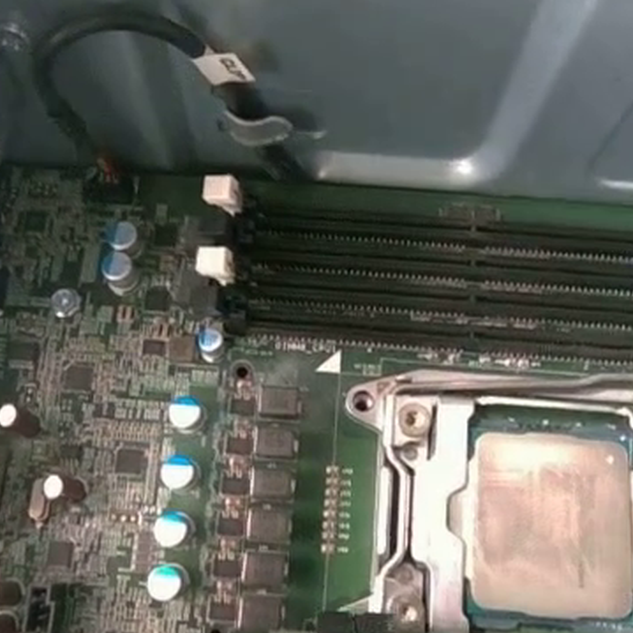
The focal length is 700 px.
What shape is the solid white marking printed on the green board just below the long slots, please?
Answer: A triangle
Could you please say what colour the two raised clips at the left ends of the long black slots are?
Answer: The two raised clips are white.
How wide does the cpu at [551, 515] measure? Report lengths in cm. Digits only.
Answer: 4.4
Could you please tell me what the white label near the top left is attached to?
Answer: A black cable
